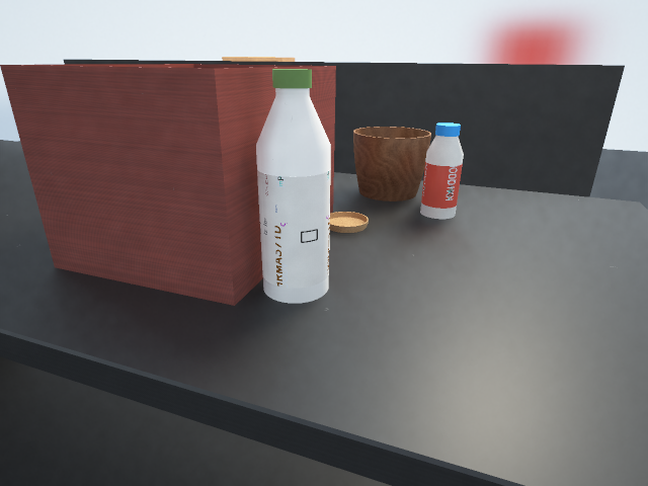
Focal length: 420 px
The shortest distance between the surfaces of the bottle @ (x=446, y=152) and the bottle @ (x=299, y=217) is 22.5 cm.
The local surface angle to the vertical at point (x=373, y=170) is 9°.
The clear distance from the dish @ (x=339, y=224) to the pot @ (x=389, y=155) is 8.9 cm.
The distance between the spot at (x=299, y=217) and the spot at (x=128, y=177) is 14.6 cm.
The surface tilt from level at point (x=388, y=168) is 82°.
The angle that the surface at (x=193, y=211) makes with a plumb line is 0°.
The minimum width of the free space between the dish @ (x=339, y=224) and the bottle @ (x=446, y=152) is 8.8 cm.
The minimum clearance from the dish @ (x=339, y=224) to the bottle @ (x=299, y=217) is 11.0 cm.
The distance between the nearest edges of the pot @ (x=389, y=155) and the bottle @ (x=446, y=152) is 3.1 cm.
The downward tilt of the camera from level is 23°.
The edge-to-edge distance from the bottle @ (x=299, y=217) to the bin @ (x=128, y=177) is 0.6 cm.
